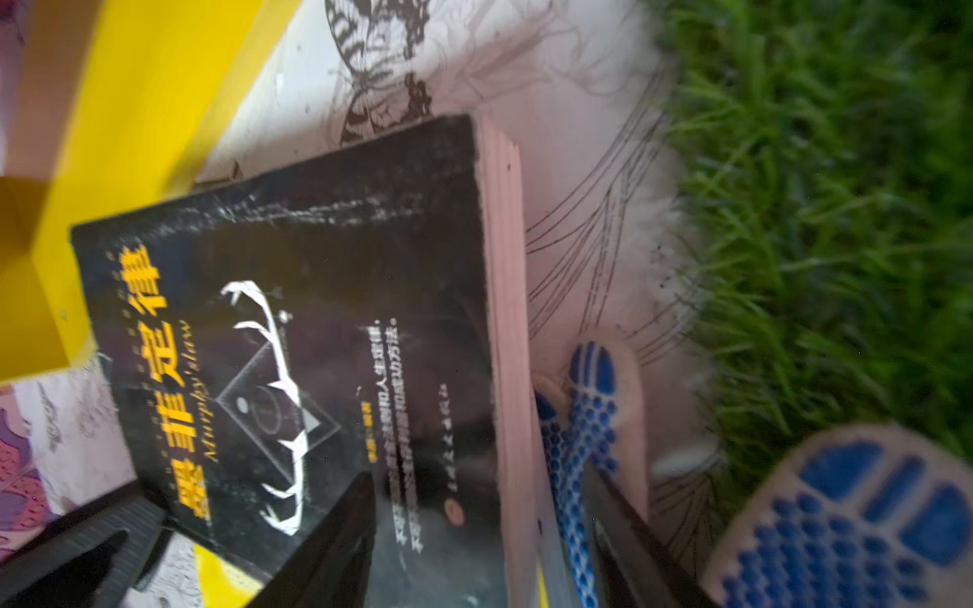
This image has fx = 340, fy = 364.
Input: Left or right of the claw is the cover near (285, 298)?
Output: left
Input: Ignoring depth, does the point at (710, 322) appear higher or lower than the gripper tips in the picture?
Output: higher
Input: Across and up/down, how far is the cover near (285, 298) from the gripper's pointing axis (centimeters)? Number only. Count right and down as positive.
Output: (-6, -4)
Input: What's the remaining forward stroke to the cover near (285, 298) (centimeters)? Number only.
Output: 4
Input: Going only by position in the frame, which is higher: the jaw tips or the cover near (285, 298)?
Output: the cover near (285, 298)
